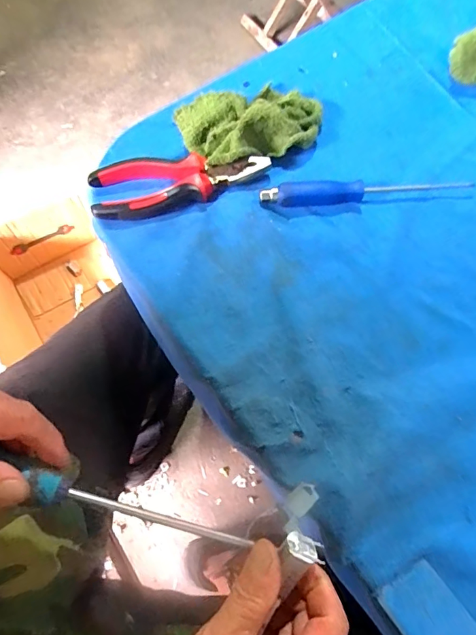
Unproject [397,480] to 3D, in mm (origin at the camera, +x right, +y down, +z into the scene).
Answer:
(110, 113, 300)

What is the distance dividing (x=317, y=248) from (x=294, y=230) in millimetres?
26

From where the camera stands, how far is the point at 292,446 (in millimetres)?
313

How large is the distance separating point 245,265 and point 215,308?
0.154 feet

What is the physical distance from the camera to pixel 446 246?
0.376 metres

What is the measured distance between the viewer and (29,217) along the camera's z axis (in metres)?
0.935

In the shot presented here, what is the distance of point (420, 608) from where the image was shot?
28.0 centimetres

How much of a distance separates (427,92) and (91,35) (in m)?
1.316

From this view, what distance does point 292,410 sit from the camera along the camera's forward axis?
326 millimetres

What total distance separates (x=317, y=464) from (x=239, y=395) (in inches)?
2.93

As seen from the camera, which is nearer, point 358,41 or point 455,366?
point 455,366

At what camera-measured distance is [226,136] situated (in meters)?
0.393

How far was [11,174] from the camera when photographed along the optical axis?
119.2 cm

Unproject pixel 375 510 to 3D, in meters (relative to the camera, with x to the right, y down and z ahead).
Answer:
(0.094, 0.131, 0.295)

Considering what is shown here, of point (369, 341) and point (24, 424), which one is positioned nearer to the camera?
point (24, 424)

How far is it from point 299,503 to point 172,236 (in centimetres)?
23.4

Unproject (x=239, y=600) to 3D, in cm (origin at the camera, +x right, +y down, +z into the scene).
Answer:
(0.1, 16.4, 25.2)

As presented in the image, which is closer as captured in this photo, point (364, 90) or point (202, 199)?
point (202, 199)

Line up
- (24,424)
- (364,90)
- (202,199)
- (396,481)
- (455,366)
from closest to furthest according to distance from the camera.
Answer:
(24,424), (396,481), (455,366), (202,199), (364,90)

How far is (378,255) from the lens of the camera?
373 mm

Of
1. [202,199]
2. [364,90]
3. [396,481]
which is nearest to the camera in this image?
[396,481]

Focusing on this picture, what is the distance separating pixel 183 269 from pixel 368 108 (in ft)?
0.843

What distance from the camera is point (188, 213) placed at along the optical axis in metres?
0.385
